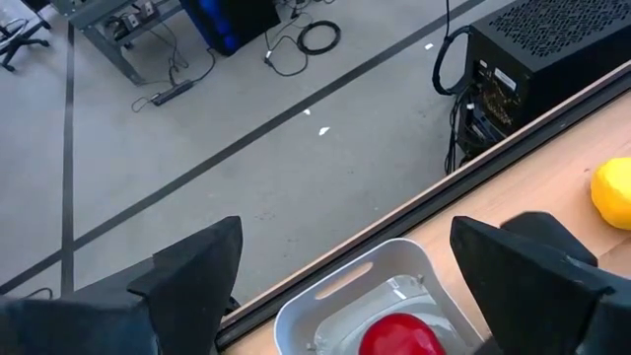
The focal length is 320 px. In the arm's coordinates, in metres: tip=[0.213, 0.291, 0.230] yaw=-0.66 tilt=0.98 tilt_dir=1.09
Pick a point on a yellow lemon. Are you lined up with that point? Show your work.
Yellow lemon: at (612, 177)
Going straight down, the gripper lands at: (391, 333)
Offset right in the image ~ 0.208 m
Offset up in the image ~ 0.115 m
Image right, in the arm's axes = (cos(yaw), sin(yaw)) = (cos(-0.66), sin(-0.66)) = (0.790, -0.613)
Image up, in the arm's axes = (-sin(yaw), cos(yaw)) = (0.613, 0.790)
Move = offset right * image right + offset up * image up = 0.208 * (0.790, -0.613) + 0.115 * (0.613, 0.790) = (0.235, -0.037) m
New position = tip + move = (0.213, 0.291) + (0.235, -0.037) = (0.448, 0.254) m
Length of the move = sqrt(0.235**2 + (-0.037)**2) = 0.238 m
Lined up (within 0.02 m)? 0.238 >= 0.02, so no
